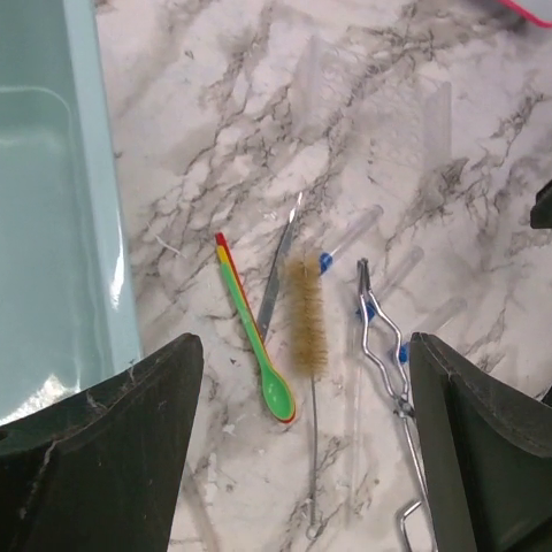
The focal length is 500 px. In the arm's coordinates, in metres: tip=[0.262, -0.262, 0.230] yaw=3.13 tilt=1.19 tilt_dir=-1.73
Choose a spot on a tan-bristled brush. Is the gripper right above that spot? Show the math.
Tan-bristled brush: pixel (308, 339)
Spot straight below the gripper: (209, 392)
Offset right in the image: about 0.066 m
Offset up in the image: about 0.038 m
Image right, in the arm's axes = (cos(yaw), sin(yaw)) = (cos(3.13), sin(3.13)) = (-1.000, 0.012)
Image up, in the arm's axes = (-sin(yaw), cos(yaw)) = (-0.012, -1.000)
Move = offset right * image right + offset up * image up = 0.066 * (-1.000, 0.012) + 0.038 * (-0.012, -1.000) = (-0.066, -0.037) m
Target = tip + move = (0.262, -0.262) + (-0.066, -0.037) = (0.196, -0.299) m
Distance to move = sqrt((-0.066)^2 + (-0.037)^2) = 0.076 m
Lined up (within 0.02 m)? 0.076 >= 0.02, so no
